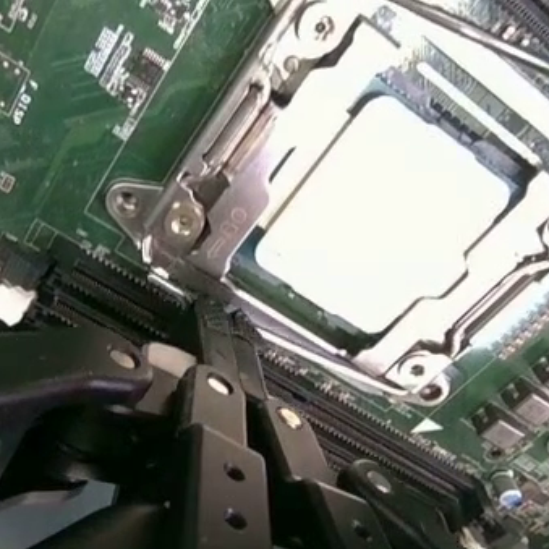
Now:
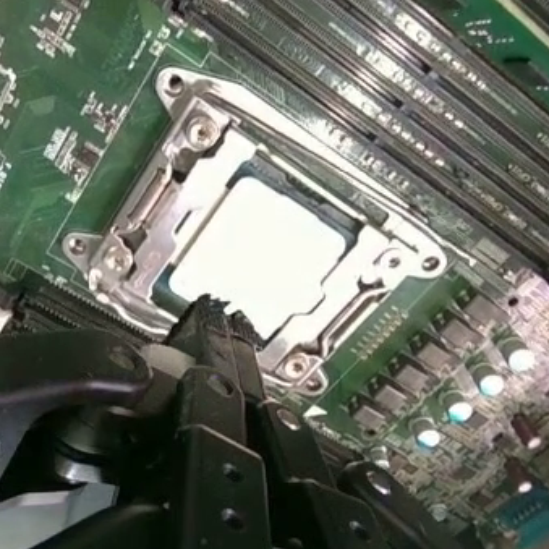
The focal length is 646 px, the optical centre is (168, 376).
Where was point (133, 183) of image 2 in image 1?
[212, 109]
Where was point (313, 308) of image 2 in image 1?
[448, 290]
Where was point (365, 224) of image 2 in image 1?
[538, 169]
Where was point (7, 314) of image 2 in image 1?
[29, 297]
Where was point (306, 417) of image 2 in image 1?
[412, 432]
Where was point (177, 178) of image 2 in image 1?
[277, 101]
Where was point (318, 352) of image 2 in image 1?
[445, 349]
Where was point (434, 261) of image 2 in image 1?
out of view
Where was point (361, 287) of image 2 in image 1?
[519, 260]
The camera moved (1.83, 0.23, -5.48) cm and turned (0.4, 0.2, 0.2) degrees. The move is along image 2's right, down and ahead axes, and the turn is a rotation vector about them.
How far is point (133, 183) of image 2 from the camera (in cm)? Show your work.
Same point in image 1: (212, 109)
Lens distortion: small
Corrected for the turn = (212, 109) rotated by (-0.4, -0.2, -0.2) degrees = (209, 114)
Disparity in x = 209 − 133 = 76 px
Pixels from centre = 209 − 168 = 41 px
Depth = (focal length × move right − pixels from centre × move ahead) ÷ disparity = (646 × 1.83 − 41 × (-5.48)) ÷ 76 = (1182.18 − (-224.68)) ÷ 76 = 1406.86 ÷ 76 = 18.5 cm
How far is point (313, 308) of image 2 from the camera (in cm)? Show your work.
Same point in image 1: (448, 290)
Lens distortion: small
Corrected for the turn = (448, 290) rotated by (-0.4, -0.2, -0.2) degrees = (445, 294)
Disparity in x = 445 − 313 = 132 px
Pixels from centre = 445 − 168 = 277 px
Depth = (focal length × move right − pixels from centre × move ahead) ÷ disparity = (646 × 1.83 − 277 × (-5.48)) ÷ 132 = (1182.18 − (-1517.96)) ÷ 132 = 2700.14 ÷ 132 = 20.5 cm
